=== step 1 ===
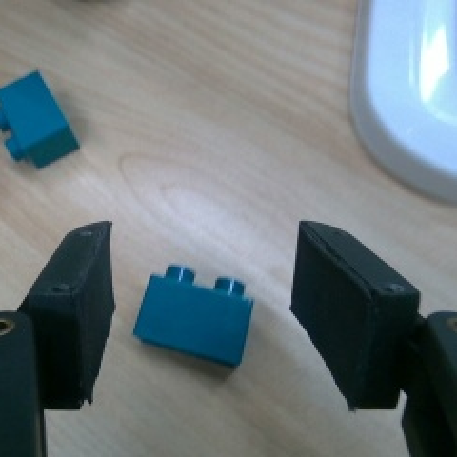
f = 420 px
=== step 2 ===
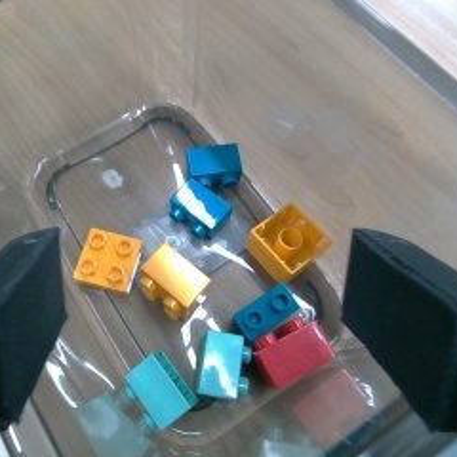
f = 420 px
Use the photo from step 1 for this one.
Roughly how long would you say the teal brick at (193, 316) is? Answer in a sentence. I make the teal brick at (193, 316) about 0.033 metres.
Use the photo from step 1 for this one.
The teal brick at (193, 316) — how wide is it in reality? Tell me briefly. Roughly 0.020 metres.
